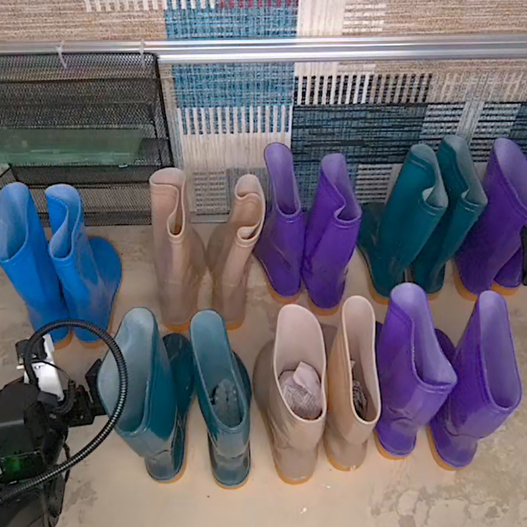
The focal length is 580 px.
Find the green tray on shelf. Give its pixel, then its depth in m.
(11, 146), 0.997 m
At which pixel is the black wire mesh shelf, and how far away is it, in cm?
(98, 125), 109.6 cm
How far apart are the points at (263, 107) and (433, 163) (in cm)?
32.9
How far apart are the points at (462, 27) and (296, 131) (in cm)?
33.6
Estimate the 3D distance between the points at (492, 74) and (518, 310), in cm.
42.6
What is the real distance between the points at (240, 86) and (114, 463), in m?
0.671
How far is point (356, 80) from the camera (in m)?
1.037
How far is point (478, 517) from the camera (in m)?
0.846
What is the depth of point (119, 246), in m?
1.191
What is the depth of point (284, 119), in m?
1.095
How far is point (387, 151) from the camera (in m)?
1.159
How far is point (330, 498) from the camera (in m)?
0.872
